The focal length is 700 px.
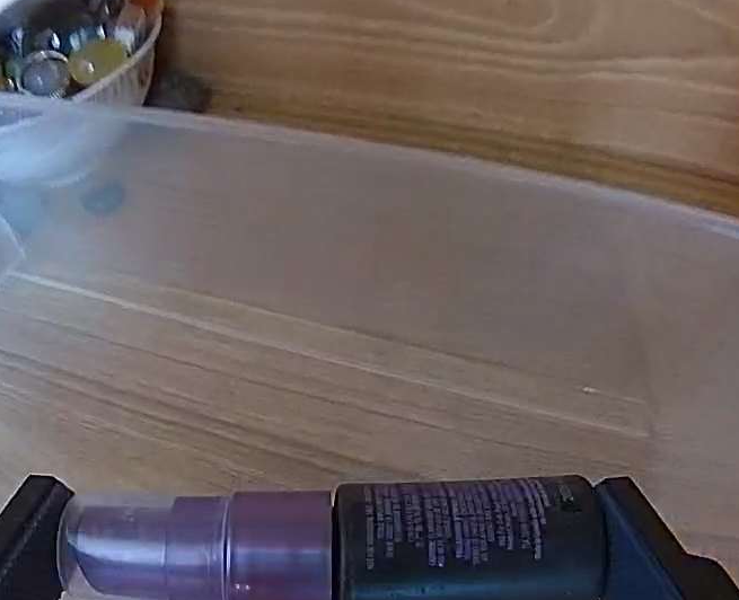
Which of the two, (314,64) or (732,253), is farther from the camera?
(314,64)

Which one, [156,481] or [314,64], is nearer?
[156,481]

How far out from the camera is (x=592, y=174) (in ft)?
0.90

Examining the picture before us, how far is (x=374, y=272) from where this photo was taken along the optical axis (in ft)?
0.63

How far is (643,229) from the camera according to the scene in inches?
5.93

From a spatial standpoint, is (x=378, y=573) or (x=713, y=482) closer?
(x=378, y=573)

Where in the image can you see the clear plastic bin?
(227, 280)

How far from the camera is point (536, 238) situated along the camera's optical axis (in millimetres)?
164

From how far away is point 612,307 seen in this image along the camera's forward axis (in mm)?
173

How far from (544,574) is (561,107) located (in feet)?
0.70

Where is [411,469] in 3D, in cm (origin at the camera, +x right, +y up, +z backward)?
(1.2, -4.7, -19.2)

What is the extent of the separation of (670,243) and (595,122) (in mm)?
134

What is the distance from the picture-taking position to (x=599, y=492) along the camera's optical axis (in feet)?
0.34

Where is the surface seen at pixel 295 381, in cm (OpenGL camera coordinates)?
(-2.3, -2.5, -21.0)

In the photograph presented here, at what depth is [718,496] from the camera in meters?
0.15

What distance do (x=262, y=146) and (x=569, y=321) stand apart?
3.65 inches

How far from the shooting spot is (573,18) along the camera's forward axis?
0.24 metres

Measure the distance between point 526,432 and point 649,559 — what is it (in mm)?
111
